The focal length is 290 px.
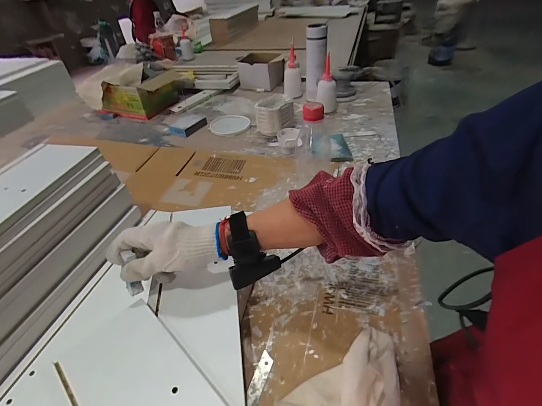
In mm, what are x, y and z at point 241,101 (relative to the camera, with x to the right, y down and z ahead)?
(-109, -370, 1055)

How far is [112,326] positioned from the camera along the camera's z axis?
1.181 ft

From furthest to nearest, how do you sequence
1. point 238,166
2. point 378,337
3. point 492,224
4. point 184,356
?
point 238,166 → point 378,337 → point 184,356 → point 492,224

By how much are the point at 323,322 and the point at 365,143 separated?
52.5 centimetres

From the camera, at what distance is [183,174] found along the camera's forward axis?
0.698 metres

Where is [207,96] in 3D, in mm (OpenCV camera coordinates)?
(-237, -395, 1075)

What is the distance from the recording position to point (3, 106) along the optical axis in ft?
5.032

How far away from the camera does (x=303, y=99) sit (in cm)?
102.5

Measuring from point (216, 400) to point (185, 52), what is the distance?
1552mm

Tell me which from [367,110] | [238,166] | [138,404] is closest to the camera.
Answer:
[138,404]

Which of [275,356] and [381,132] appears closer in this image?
[275,356]

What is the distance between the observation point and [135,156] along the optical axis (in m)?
0.794

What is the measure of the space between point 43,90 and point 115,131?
3.768 feet

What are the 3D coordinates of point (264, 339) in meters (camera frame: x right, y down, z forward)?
(-0.009, 0.187, 0.395)

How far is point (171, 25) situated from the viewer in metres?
1.572

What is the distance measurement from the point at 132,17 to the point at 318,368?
2140 mm

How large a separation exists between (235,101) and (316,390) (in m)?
0.964

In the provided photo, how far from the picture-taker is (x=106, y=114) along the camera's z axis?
3.317 feet

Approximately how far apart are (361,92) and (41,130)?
111.2cm

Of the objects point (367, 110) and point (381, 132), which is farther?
point (367, 110)

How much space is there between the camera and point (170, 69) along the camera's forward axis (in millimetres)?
1006

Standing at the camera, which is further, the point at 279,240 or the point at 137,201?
the point at 137,201

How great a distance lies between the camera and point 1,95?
1527mm
